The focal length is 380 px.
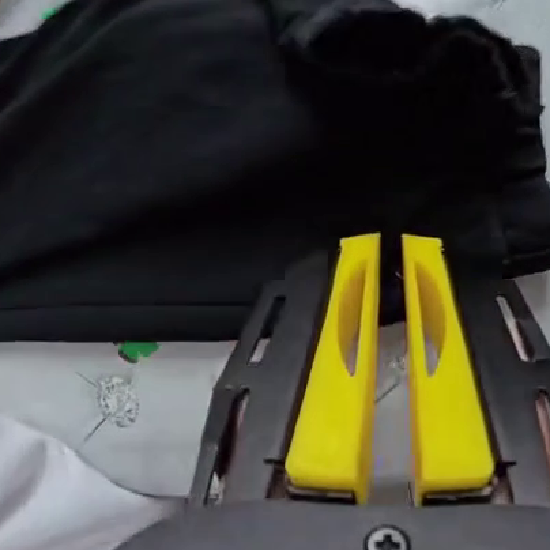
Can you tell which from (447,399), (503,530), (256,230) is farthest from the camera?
(256,230)

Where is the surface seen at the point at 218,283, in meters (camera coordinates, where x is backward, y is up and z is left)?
(-0.206, -0.005, 0.030)

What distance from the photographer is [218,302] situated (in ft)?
0.674

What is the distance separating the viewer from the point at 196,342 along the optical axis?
21.5 centimetres

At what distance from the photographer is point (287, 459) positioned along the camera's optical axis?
0.065 m

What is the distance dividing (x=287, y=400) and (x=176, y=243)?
156 mm

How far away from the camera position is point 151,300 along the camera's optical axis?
0.215 metres

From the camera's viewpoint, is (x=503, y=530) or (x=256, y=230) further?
(x=256, y=230)

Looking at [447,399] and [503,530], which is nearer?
[503,530]

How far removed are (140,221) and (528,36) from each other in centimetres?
26.0

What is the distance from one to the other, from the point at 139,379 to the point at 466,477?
20.8 cm

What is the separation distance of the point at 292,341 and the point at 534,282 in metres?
0.152

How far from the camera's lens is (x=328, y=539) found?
47mm

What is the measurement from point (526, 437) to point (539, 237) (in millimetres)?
129

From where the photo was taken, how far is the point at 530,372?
0.065 metres

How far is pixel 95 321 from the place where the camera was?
22.8cm

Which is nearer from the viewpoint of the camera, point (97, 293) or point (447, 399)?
point (447, 399)

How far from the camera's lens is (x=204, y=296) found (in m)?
0.207

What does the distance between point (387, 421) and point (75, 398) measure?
203 millimetres

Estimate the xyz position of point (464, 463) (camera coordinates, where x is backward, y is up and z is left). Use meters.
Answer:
(-0.056, -0.034, -0.031)

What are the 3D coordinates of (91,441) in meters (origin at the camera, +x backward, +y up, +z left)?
(-0.239, -0.111, 0.129)

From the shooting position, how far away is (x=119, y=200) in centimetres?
21.5

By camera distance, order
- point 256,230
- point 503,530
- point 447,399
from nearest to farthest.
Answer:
point 503,530 < point 447,399 < point 256,230
